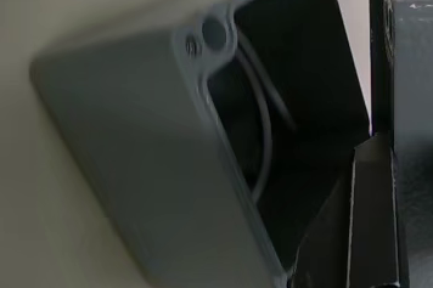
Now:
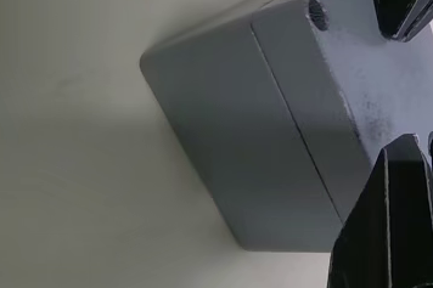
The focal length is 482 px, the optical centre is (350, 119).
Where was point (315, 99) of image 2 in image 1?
moved
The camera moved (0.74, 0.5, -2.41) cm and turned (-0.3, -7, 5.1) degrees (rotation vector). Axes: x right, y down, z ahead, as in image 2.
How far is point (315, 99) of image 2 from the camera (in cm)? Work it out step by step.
Same point in image 1: it moved, so can't triangulate
Depth ~ 11.3 cm
